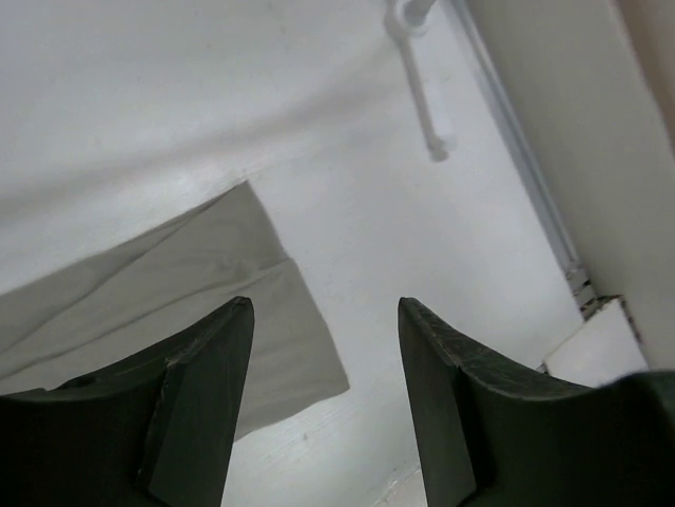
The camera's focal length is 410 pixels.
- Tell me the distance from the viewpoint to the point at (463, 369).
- 0.081 meters
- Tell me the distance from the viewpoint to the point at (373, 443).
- 0.478 meters
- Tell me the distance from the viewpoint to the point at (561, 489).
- 0.047 meters
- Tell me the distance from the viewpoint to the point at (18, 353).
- 0.354 meters
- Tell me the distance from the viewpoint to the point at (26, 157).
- 0.378 meters
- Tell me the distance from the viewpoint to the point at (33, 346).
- 0.357 meters
